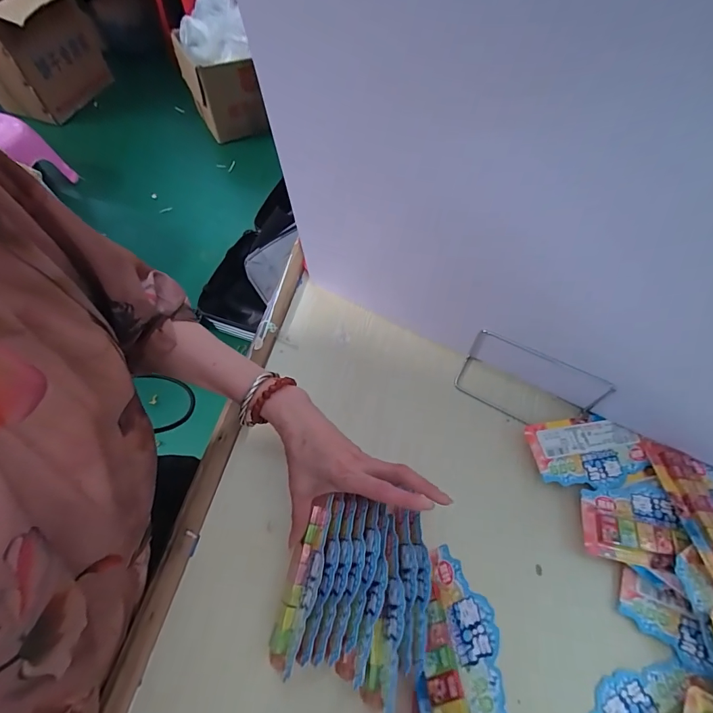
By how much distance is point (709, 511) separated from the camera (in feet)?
1.232

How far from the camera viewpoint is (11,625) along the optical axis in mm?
167

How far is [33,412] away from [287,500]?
0.300 m

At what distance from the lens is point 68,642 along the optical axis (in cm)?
20.5

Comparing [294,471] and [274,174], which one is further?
[274,174]

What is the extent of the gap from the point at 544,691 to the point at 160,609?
355 millimetres

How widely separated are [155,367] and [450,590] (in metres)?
0.341

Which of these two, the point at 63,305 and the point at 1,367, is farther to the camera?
the point at 63,305

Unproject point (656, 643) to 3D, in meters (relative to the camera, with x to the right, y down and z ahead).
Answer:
(0.274, 0.262, 0.355)

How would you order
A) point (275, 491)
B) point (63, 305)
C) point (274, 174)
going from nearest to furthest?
1. point (63, 305)
2. point (275, 491)
3. point (274, 174)

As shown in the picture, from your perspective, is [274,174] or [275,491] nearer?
[275,491]

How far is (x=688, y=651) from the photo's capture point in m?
0.350

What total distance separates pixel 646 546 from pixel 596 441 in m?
0.107

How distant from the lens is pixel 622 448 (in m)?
0.433

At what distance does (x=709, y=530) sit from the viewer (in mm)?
365

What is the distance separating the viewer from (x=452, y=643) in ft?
1.033

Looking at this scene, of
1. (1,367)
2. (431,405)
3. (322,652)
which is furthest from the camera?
(431,405)

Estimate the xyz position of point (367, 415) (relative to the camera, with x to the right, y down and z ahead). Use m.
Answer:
(0.014, 0.077, 0.502)

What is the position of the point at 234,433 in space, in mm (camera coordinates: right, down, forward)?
(-138, 87, 438)

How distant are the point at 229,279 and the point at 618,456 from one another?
3.823ft

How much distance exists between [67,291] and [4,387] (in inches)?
3.09

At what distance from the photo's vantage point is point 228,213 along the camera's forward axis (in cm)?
182.4

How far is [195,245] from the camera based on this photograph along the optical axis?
194.4 centimetres
